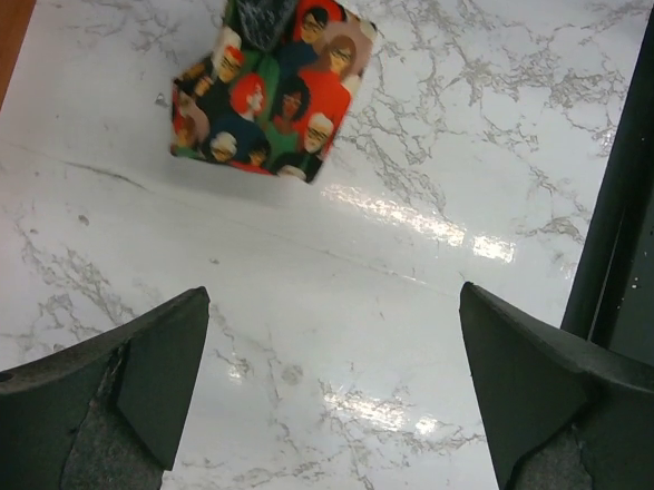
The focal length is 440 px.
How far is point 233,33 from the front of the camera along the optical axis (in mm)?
189

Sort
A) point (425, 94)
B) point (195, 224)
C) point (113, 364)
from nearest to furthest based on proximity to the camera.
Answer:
point (113, 364) → point (195, 224) → point (425, 94)

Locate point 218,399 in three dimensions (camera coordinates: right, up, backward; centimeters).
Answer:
(-6.6, -9.4, -26.8)

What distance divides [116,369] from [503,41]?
12.49 inches

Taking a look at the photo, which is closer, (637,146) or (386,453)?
(386,453)

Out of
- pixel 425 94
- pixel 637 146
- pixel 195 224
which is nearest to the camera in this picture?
pixel 195 224

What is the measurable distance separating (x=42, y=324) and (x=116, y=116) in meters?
0.130

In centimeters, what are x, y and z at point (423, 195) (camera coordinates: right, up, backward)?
(6.4, 3.3, -28.9)

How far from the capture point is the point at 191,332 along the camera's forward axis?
13.2cm

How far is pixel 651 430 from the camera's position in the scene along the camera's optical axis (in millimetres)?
58

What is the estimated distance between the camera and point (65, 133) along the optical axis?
260 mm

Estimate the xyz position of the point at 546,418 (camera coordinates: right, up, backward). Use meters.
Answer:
(0.045, -0.035, -0.088)

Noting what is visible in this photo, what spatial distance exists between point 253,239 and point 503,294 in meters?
0.171

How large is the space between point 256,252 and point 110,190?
0.307 ft

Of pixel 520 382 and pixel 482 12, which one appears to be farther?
pixel 482 12

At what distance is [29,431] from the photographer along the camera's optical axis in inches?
2.54

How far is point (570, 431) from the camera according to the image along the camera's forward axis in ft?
0.258

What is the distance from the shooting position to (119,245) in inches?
10.32

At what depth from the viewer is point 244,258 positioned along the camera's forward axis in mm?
272

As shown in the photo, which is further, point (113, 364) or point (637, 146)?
point (637, 146)

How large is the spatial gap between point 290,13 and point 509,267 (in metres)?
0.214

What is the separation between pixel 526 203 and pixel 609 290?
0.301 ft

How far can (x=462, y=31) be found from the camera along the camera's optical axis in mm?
297
